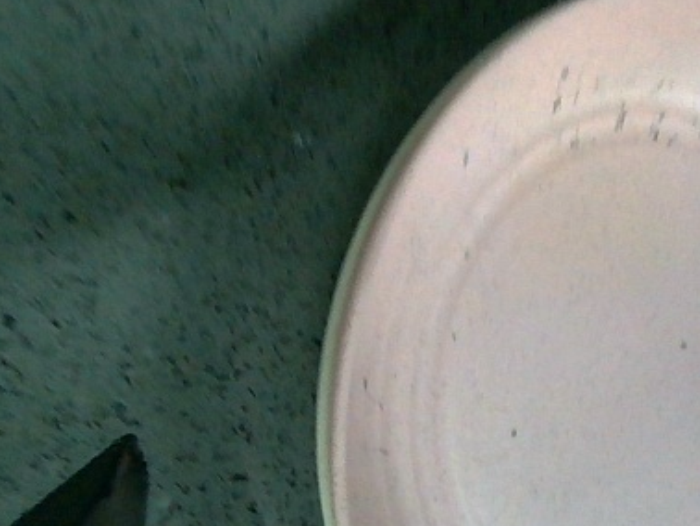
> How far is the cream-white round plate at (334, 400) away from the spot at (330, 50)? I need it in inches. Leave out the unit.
3.5
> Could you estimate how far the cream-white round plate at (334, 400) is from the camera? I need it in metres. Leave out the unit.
0.153
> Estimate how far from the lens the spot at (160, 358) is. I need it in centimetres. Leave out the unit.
17.1
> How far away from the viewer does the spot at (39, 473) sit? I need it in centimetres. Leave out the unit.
16.1
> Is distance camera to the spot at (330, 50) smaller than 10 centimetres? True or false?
False.
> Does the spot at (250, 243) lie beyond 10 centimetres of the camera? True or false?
True.
